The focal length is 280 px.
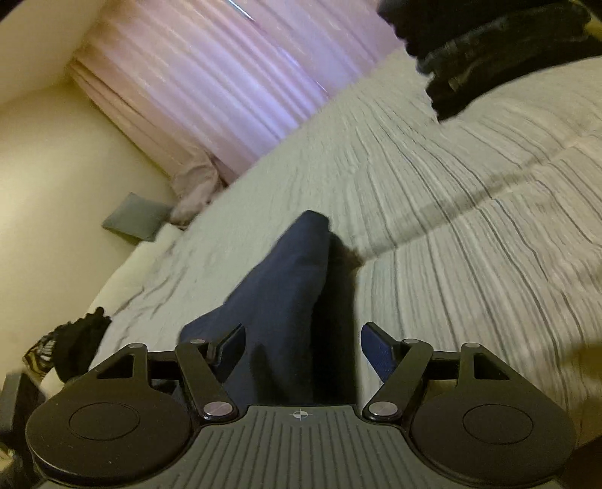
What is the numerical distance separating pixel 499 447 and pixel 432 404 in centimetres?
2.0

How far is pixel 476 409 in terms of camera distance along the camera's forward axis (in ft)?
0.160

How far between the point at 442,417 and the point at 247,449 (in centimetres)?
4.2

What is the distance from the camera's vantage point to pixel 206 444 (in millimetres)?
44

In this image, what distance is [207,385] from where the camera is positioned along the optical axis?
0.218 feet

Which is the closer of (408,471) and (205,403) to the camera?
(408,471)

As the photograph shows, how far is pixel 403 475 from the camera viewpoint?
0.120 ft

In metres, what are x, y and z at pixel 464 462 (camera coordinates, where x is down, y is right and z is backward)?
(0.037, 0.030, -0.036)

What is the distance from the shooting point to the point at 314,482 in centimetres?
3.7

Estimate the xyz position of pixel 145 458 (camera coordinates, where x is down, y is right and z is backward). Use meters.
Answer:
(0.037, -0.030, -0.036)

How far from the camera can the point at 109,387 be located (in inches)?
2.11

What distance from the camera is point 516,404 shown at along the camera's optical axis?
0.047m

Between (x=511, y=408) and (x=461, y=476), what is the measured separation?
0.025 meters

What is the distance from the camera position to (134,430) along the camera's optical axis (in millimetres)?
43

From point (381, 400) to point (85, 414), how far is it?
70mm

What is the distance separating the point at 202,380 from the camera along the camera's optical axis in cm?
6.9

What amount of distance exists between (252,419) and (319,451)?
0.056 feet

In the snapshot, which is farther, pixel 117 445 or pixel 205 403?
pixel 205 403

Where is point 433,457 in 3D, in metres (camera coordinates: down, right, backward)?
(0.036, 0.024, -0.039)
